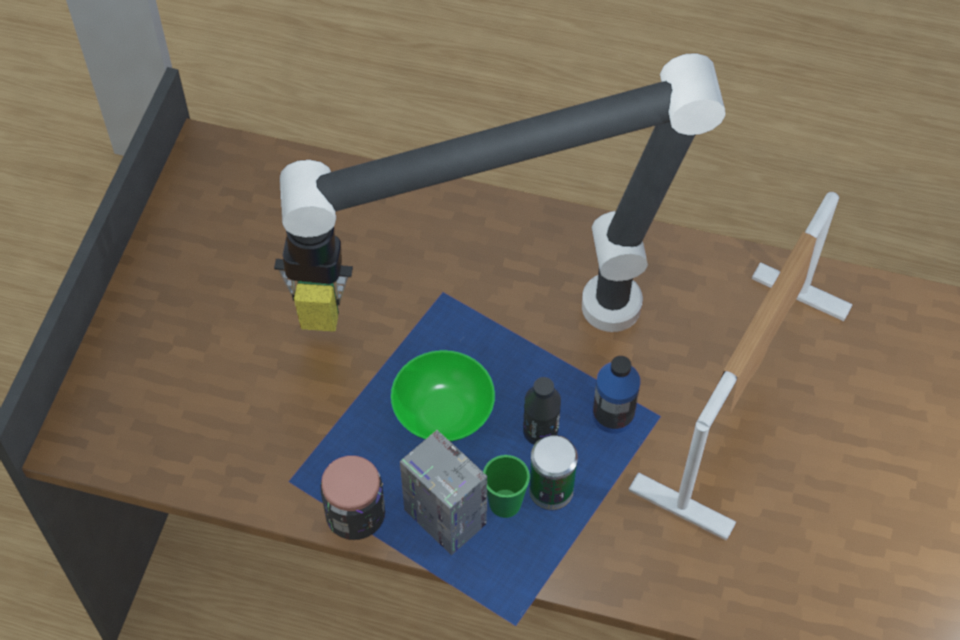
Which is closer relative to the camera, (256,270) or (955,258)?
(256,270)

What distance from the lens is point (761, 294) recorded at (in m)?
2.534

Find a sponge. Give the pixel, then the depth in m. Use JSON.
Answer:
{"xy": [316, 306], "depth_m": 2.382}

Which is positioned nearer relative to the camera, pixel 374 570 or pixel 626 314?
pixel 626 314

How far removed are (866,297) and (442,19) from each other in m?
1.631

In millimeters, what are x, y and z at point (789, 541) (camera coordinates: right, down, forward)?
(453, 324, 2308)

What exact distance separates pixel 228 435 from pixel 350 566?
753mm

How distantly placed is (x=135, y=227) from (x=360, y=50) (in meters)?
1.302

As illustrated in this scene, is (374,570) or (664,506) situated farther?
(374,570)

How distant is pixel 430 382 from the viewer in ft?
7.990

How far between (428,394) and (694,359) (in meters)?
0.421

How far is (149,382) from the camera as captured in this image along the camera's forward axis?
2446 millimetres

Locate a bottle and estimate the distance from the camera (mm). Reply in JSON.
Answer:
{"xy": [541, 410], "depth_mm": 2302}

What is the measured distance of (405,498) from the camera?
228.9cm

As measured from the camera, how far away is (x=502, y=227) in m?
2.603

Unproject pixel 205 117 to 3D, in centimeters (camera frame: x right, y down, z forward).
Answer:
(-63.8, -47.1, 366.3)

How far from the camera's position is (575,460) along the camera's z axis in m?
2.242

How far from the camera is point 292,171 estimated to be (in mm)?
2166

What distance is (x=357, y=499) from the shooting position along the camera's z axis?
221.9 centimetres
